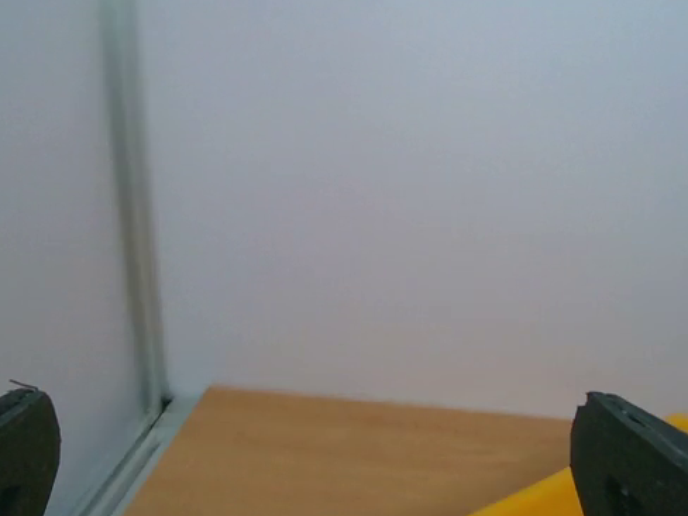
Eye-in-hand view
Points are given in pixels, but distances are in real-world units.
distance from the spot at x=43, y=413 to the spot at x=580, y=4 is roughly 510 mm
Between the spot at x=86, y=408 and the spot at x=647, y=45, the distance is 589 mm.
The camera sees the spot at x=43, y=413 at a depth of 88 mm.
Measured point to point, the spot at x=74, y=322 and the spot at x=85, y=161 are 142 mm apart.
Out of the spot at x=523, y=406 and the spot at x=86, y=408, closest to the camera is the spot at x=86, y=408.
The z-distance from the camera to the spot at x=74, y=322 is 474 mm.
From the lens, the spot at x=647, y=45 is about 468 mm away.
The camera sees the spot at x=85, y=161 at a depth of 468 mm.
